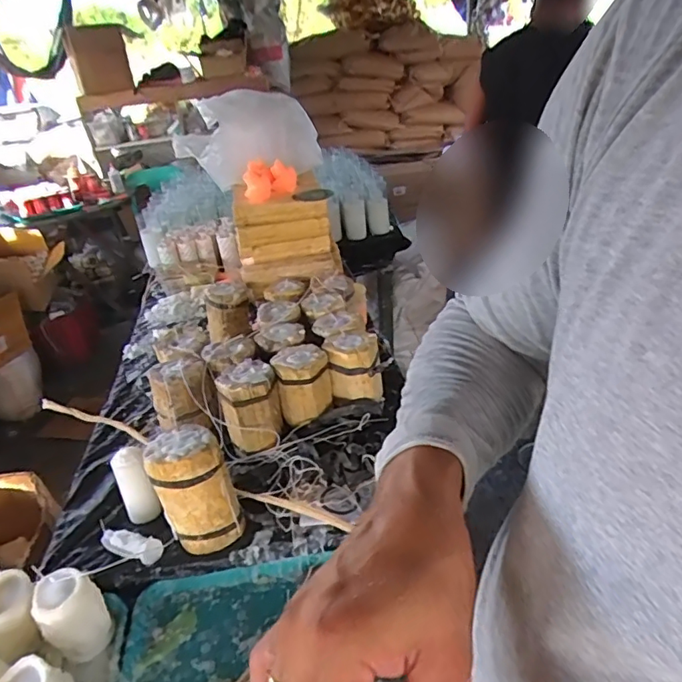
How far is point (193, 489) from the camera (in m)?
0.663
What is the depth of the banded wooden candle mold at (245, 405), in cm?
85.9
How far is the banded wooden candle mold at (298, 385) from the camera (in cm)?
89.6
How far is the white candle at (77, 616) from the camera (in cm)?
63.5
